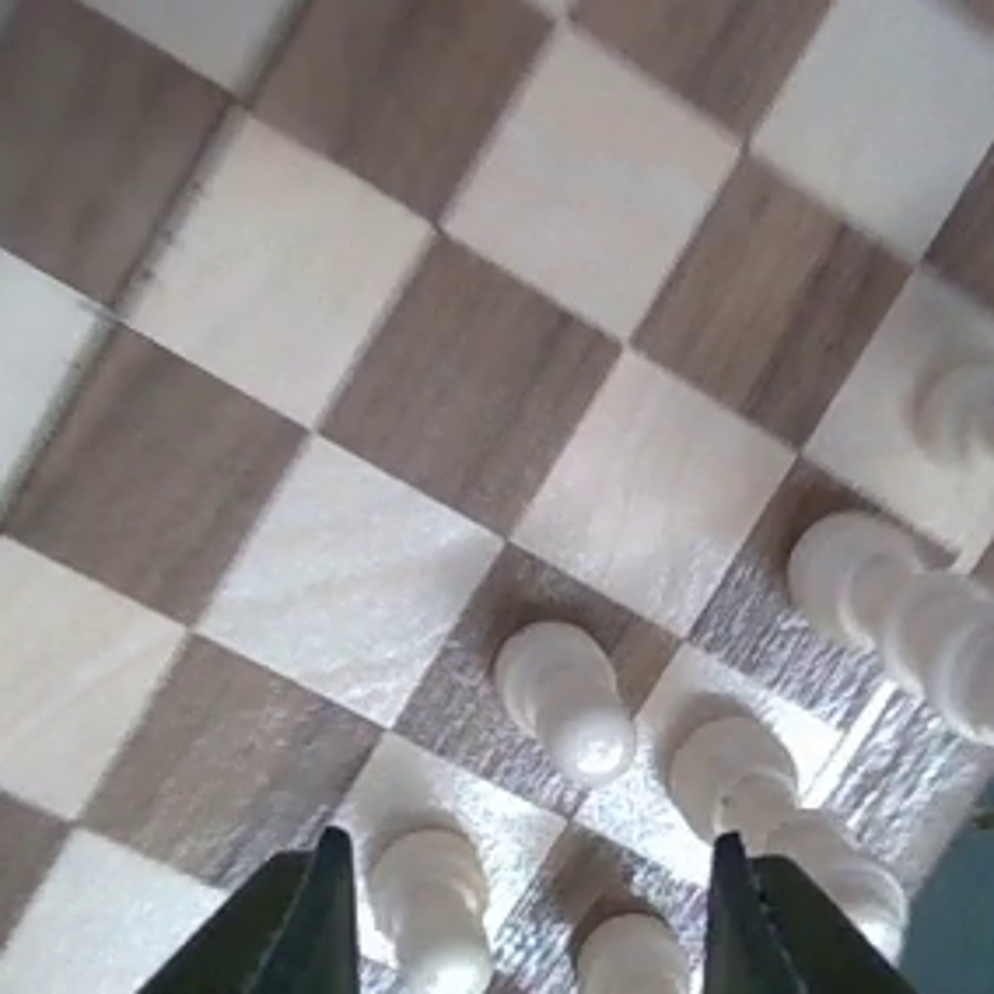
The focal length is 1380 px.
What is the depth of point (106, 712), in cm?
17.9
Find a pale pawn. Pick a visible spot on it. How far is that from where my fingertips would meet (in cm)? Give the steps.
Where the fingertips would meet: at (536, 924), depth ≈ 9.6 cm
Pale pawn: at (985, 659), depth ≈ 14.9 cm
Forward = object depth - fingertip depth = 14.9 - 9.6 = 5.3 cm
Right of the fingertips ≈ 4.9 cm
Down from the fingertips ≈ -1.0 cm
Straight-line distance = sqrt(forward^2 + right^2 + down^2) = sqrt(5.3^2 + 4.9^2 + (-1.0)^2) = 7.3 cm
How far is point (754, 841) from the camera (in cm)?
17.6
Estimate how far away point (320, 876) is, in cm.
8.4
